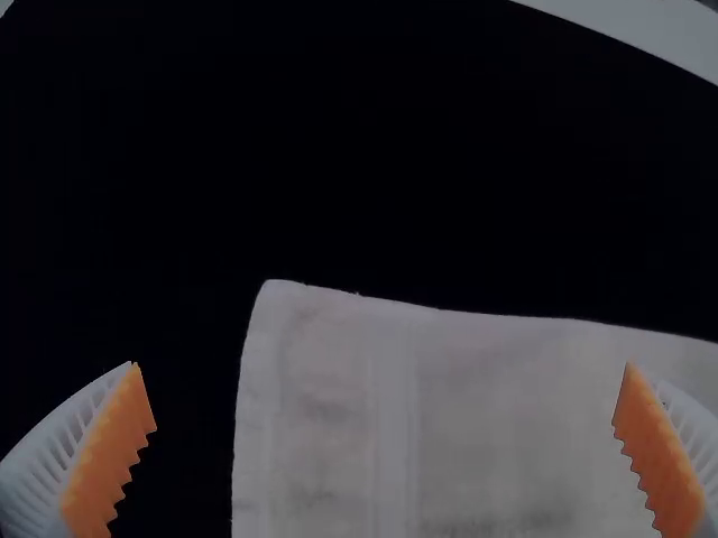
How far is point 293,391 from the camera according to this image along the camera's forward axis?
11.64 inches

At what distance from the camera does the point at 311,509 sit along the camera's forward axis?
270 millimetres

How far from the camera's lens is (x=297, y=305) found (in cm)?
31.8

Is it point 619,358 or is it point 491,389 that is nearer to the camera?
point 491,389

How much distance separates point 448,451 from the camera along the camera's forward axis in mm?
302

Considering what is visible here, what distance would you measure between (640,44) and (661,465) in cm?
62.3

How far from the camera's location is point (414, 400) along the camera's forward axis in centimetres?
31.1

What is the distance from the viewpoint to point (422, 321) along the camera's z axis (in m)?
0.335

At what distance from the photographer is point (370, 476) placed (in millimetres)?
285

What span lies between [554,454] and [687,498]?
23.9 cm

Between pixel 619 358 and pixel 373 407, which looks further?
pixel 619 358

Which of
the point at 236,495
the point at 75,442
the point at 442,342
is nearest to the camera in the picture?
the point at 75,442

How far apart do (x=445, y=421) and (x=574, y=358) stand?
0.313ft

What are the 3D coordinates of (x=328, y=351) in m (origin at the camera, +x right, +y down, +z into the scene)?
(-0.032, 0.036, 0.311)

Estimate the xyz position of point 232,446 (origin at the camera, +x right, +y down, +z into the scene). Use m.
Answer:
(-0.075, 0.079, 0.275)

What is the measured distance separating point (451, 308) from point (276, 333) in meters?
0.100

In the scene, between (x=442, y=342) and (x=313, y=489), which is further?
(x=442, y=342)

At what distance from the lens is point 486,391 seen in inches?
12.80

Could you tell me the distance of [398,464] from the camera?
29.2 centimetres

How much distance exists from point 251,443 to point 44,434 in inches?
7.57

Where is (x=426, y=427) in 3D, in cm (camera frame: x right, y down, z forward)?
(1.8, 7.5, 30.6)

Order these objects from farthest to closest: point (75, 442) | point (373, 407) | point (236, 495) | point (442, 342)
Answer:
point (442, 342) > point (373, 407) > point (236, 495) > point (75, 442)
